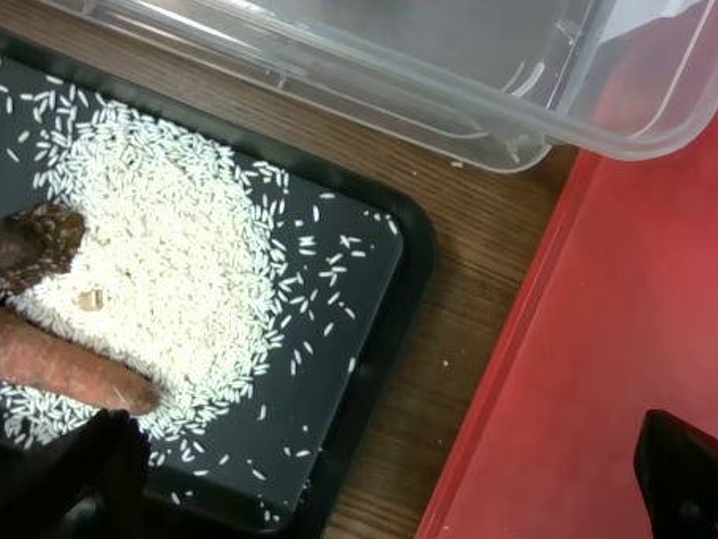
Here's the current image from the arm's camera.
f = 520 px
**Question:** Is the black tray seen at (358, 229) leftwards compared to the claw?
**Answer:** yes

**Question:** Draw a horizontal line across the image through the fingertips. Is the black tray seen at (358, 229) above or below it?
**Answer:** above

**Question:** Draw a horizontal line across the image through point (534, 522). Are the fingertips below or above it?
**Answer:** above

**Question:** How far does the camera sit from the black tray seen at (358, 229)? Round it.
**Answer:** around 9 inches

